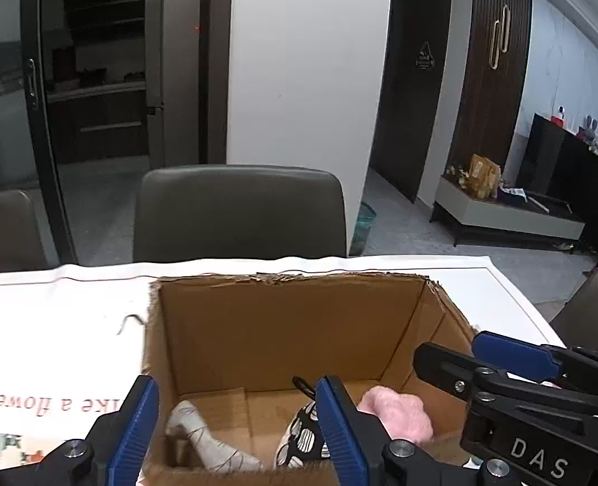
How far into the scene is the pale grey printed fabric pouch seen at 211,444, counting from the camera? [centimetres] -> approximately 18.4 cm
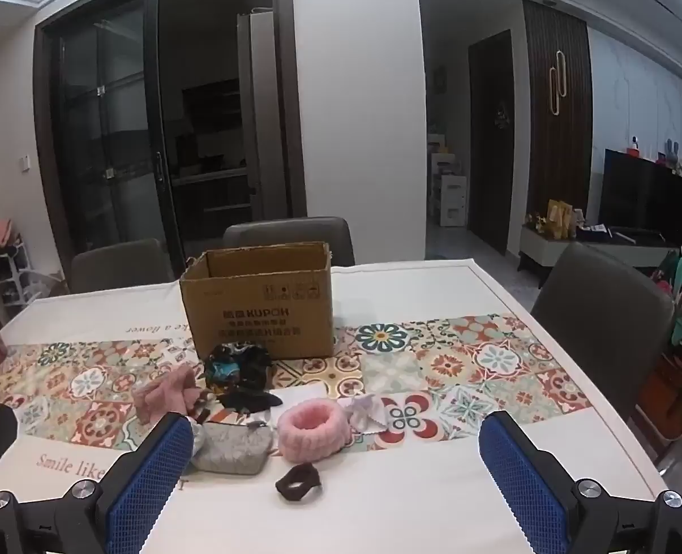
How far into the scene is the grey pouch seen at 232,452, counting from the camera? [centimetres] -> approximately 35.4 cm
